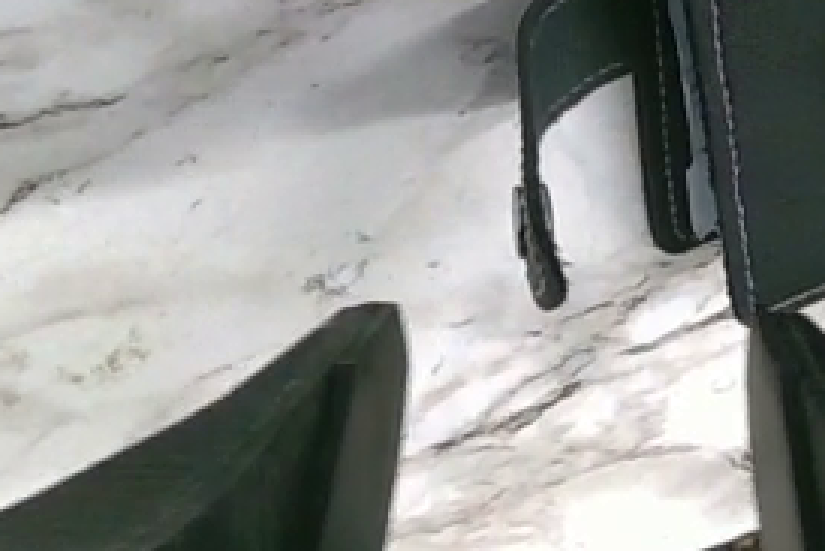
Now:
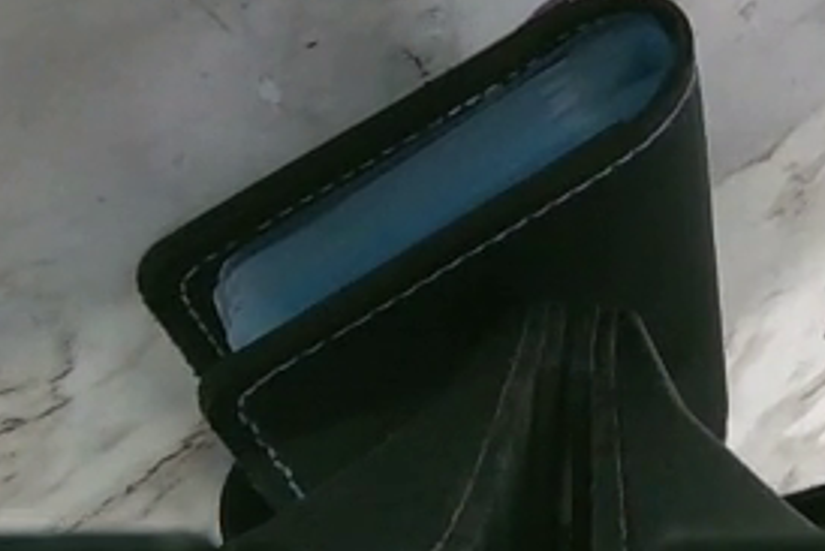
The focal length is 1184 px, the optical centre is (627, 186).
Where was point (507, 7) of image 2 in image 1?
out of view
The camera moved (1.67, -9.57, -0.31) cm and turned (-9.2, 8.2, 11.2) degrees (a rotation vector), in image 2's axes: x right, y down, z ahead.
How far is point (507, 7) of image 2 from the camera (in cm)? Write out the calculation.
In image 1: out of view, so can't triangulate
Depth by eye: about 15.0 cm
